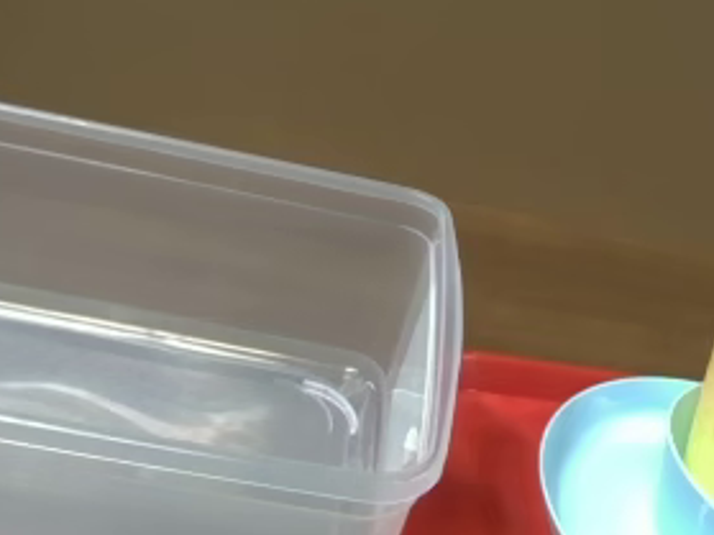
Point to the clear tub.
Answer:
(131, 162)

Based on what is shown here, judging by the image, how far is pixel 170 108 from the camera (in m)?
0.595

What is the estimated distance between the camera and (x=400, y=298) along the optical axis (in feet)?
1.242

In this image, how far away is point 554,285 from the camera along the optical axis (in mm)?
530

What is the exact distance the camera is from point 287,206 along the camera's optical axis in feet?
1.202

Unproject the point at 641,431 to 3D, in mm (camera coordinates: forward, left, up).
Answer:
(391, -139, -80)

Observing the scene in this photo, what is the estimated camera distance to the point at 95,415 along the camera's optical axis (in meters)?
0.360

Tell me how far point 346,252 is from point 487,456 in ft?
0.367

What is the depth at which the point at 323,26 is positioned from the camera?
0.560 m

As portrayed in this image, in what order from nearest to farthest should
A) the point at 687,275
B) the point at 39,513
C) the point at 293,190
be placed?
the point at 39,513
the point at 293,190
the point at 687,275

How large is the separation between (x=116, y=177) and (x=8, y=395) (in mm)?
103

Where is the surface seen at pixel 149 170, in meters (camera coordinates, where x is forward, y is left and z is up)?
(0.370, 0.088, 0.042)

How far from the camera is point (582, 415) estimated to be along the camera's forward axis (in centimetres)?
37.9

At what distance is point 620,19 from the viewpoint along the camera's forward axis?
0.543 m

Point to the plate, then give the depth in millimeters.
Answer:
[618,520], 341 millimeters

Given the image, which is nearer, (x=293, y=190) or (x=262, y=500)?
(x=262, y=500)

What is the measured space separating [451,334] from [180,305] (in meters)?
0.183

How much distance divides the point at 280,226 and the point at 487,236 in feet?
0.776

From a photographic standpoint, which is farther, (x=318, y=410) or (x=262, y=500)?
(x=318, y=410)
